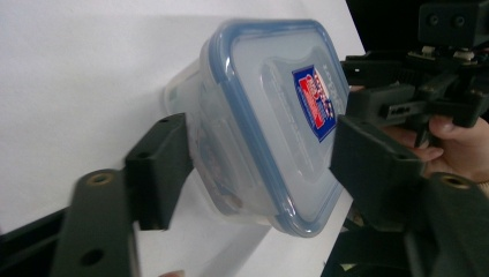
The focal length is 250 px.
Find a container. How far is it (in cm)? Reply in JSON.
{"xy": [258, 94], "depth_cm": 9.4}
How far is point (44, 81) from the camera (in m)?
0.089
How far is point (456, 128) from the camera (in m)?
0.164
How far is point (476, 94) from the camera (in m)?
0.141
